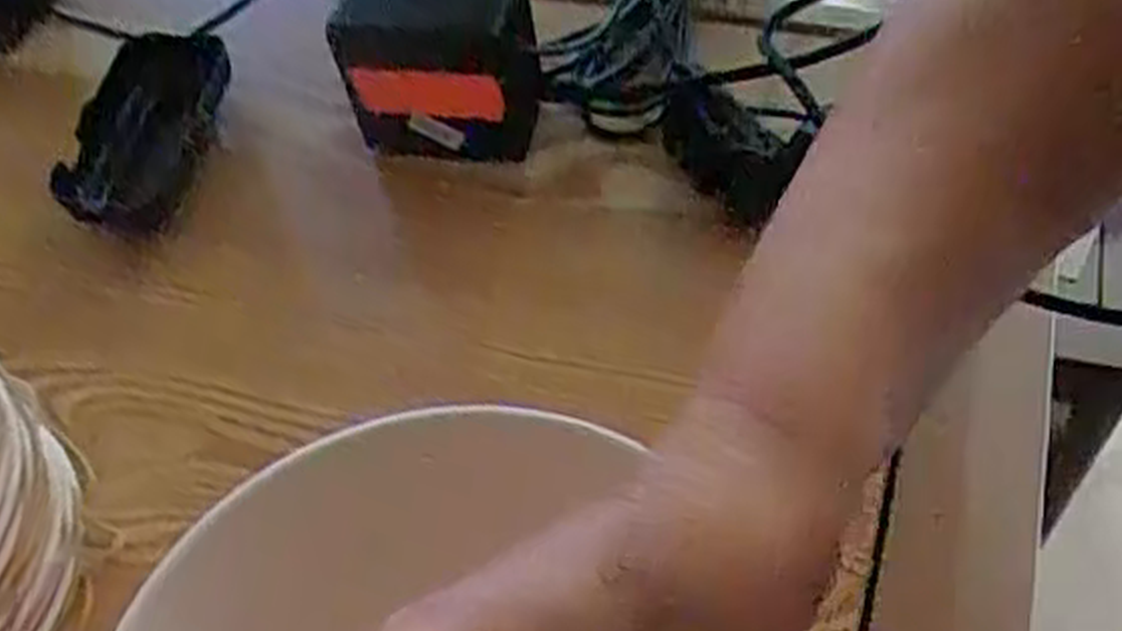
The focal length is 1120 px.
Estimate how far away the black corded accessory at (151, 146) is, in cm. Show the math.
Edges: (201, 34), (103, 228)
Actual span ≈ 10.2 cm
Span in pixels = sqrt((201 - 103)^2 + (228 - 34)^2) = 217 px
Depth = focal length * actual span / span in pixels = 1120 * 10.2 / 217 = 52.6 cm
